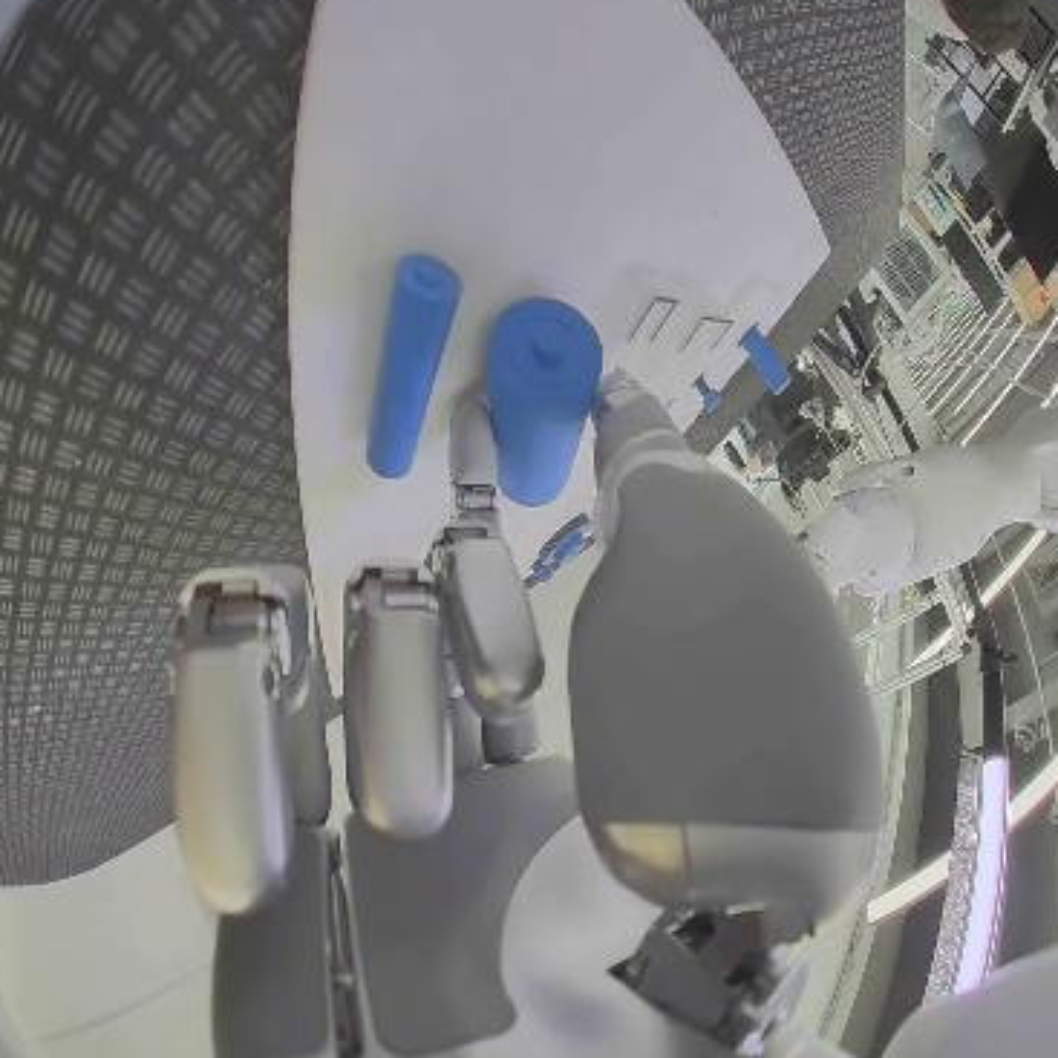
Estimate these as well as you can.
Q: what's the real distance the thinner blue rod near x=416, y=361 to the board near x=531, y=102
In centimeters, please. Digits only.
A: 5.2
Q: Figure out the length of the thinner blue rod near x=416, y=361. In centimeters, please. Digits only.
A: 4.9
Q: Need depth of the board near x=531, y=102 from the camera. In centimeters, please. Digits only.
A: 6.2
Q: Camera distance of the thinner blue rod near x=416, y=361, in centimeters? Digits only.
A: 7.9
